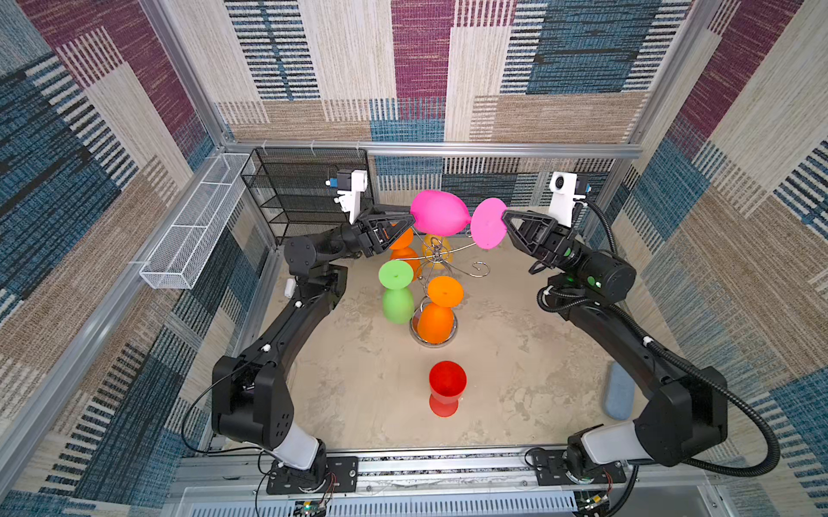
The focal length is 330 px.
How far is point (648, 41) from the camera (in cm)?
78.8
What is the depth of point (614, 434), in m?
0.565
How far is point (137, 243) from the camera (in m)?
0.667
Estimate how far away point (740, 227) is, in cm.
67.0
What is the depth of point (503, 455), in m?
0.787
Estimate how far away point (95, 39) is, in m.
0.582
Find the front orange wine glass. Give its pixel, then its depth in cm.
(435, 324), 73.0 cm
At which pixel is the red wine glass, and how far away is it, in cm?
(448, 380), 80.8 cm
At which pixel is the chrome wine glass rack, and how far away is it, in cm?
(435, 344), 96.5 cm
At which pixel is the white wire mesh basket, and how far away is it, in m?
(180, 257), 0.720 m
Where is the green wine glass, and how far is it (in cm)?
(398, 306), 77.5 cm
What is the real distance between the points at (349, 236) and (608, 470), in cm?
77.8
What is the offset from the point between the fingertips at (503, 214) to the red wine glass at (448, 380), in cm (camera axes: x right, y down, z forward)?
-5.6, 35.8, 30.8
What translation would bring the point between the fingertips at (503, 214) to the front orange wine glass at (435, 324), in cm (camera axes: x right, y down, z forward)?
-9.1, 20.7, 23.1
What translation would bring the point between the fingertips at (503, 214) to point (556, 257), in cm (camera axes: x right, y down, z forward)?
7.8, 6.6, -0.3
